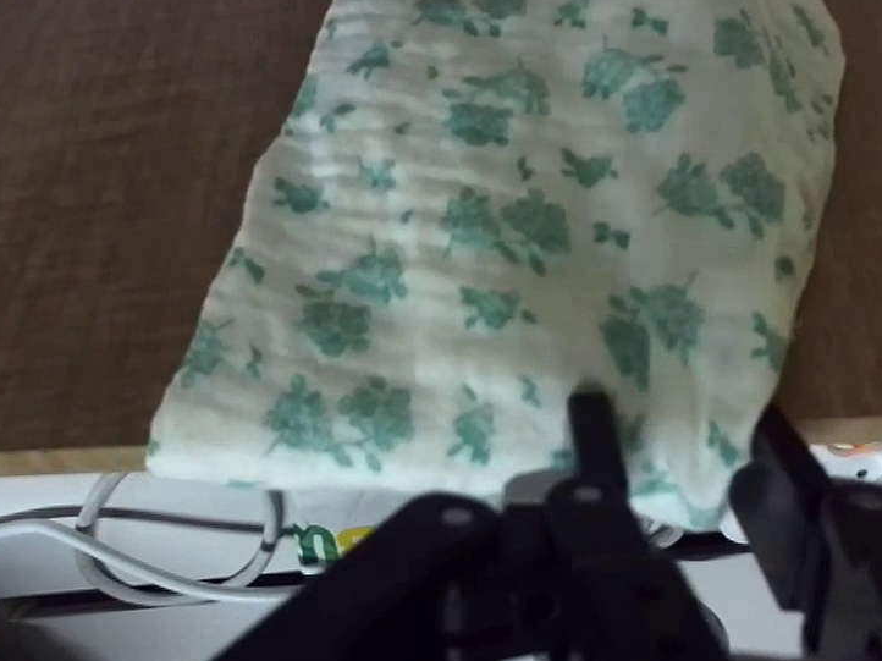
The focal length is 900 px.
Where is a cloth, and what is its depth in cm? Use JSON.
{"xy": [538, 194], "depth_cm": 17.8}
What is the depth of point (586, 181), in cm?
18.0
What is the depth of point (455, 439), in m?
0.16
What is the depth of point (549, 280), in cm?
16.9
